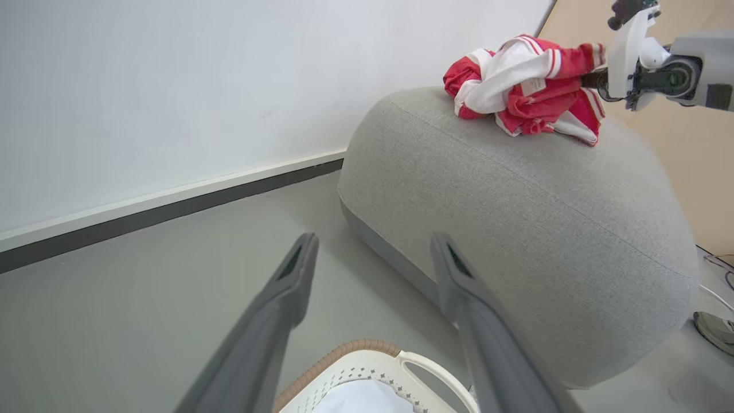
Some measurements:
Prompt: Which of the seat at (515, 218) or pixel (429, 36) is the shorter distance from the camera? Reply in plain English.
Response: The closer one is the seat at (515, 218).

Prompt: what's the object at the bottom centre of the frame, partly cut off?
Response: a white basket with a brown rim section

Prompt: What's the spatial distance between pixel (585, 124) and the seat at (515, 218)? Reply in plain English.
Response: About 0.212 m.

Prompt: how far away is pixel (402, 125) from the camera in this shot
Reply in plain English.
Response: It's 0.447 m away.

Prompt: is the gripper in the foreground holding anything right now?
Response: No, its jaws are open and empty.

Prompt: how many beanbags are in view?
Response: There is one grey beanbag.

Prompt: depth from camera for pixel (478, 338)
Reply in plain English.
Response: 0.068 m, roughly.

